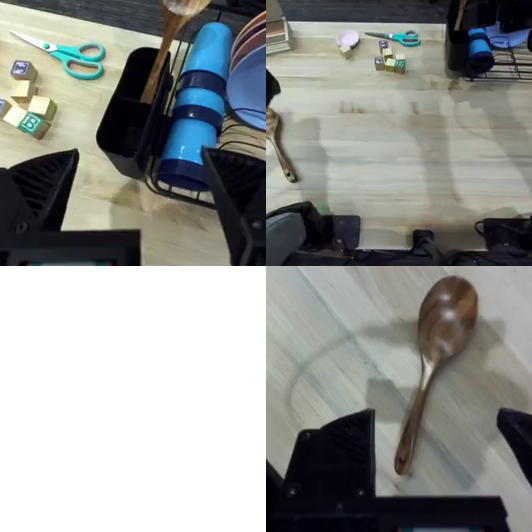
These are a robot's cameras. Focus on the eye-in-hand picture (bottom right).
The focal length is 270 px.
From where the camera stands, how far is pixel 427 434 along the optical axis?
0.370 m

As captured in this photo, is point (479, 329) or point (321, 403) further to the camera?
point (321, 403)

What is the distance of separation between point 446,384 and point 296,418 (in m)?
0.216

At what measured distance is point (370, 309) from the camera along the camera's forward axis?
0.357m

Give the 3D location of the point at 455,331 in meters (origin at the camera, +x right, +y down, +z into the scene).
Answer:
(0.068, -0.081, 0.338)

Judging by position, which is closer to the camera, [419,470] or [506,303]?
[506,303]

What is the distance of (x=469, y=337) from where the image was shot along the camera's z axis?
0.347 metres

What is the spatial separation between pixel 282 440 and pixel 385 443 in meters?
0.155

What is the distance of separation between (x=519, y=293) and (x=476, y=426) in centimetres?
16.8

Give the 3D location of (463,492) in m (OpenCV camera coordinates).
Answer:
(0.086, 0.125, 0.375)

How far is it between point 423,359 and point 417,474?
158 millimetres

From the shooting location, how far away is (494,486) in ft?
1.213

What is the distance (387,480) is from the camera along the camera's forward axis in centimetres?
38.4

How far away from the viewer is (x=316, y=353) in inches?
14.55

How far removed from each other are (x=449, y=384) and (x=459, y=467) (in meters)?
0.113

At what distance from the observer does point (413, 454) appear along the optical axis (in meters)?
0.375

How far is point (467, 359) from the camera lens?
0.354 meters

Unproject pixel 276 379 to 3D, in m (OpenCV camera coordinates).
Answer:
(-0.176, -0.028, 0.379)

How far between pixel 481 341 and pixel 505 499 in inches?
8.16

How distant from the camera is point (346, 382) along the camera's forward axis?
371 mm
